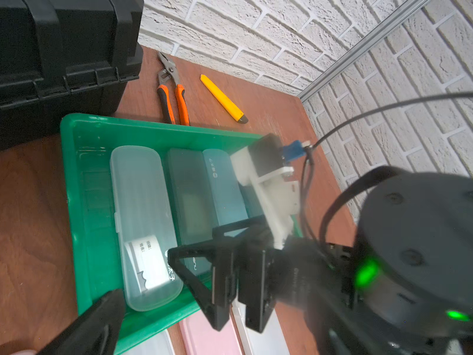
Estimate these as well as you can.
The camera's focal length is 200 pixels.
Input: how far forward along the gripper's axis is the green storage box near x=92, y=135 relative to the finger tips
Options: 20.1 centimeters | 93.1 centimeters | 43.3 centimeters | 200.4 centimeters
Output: 20.1 centimeters
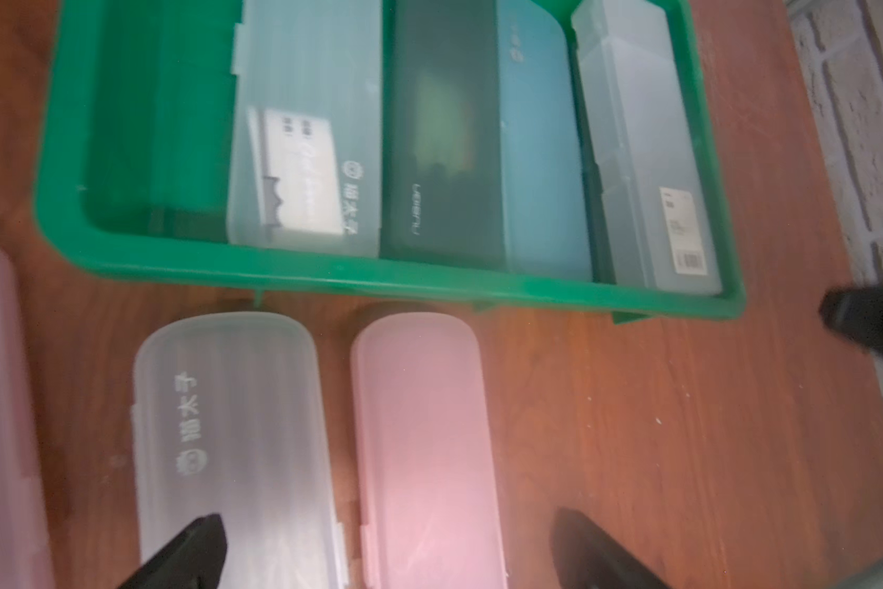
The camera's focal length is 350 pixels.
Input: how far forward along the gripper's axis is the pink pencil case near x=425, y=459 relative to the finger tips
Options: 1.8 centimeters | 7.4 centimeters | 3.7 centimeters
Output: 7.4 centimeters
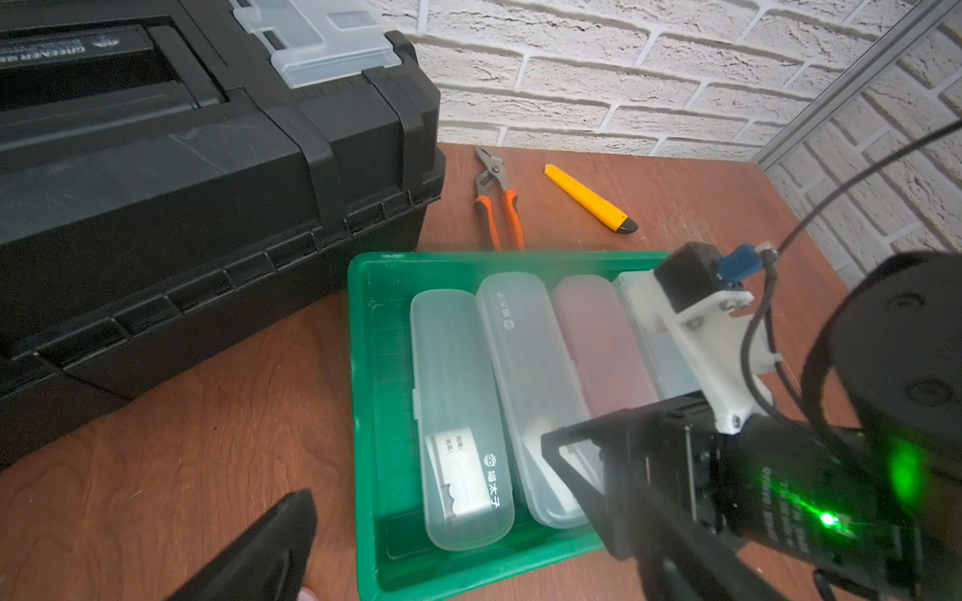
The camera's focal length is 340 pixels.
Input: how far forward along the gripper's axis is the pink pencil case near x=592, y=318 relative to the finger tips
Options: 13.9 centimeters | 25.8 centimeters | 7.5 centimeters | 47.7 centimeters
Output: 25.8 centimeters
